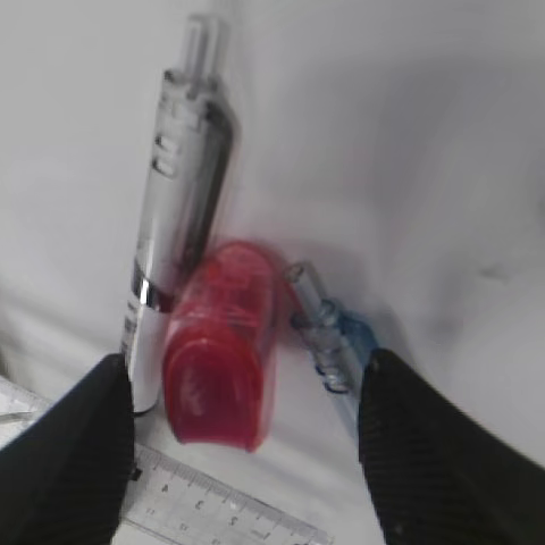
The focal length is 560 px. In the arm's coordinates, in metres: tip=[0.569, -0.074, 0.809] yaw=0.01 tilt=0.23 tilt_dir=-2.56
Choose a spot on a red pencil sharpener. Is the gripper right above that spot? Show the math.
Red pencil sharpener: pixel (219, 346)
Spot straight below the gripper: (242, 367)
Offset right in the image ≈ -0.001 m
Offset up in the image ≈ 0.019 m
Image right, in the arm's axes = (cos(yaw), sin(yaw)) = (cos(0.01), sin(0.01)) = (1.000, 0.010)
Image up, in the arm's axes = (-sin(yaw), cos(yaw)) = (-0.010, 1.000)
Move = offset right * image right + offset up * image up = -0.001 * (1.000, 0.010) + 0.019 * (-0.010, 1.000) = (-0.001, 0.019) m
New position = tip + move = (0.569, -0.074) + (-0.001, 0.019) = (0.568, -0.055) m
Distance to move = sqrt((-0.001)^2 + 0.019^2) = 0.019 m
Lined up (within 0.02 m)? 0.019 < 0.02, so yes
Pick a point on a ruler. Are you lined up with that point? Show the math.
Ruler: pixel (166, 499)
Spot straight below the gripper: (242, 367)
Offset right in the image ≈ -0.019 m
Offset up in the image ≈ -0.049 m
Image right, in the arm's axes = (cos(yaw), sin(yaw)) = (cos(0.01), sin(0.01)) = (1.000, 0.010)
Image up, in the arm's axes = (-sin(yaw), cos(yaw)) = (-0.010, 1.000)
Move = offset right * image right + offset up * image up = -0.019 * (1.000, 0.010) + (-0.049) * (-0.010, 1.000) = (-0.019, -0.049) m
New position = tip + move = (0.569, -0.074) + (-0.019, -0.049) = (0.550, -0.123) m
Distance to move = sqrt((-0.019)^2 + (-0.049)^2) = 0.053 m
Lined up (within 0.02 m)? 0.053 >= 0.02, so no
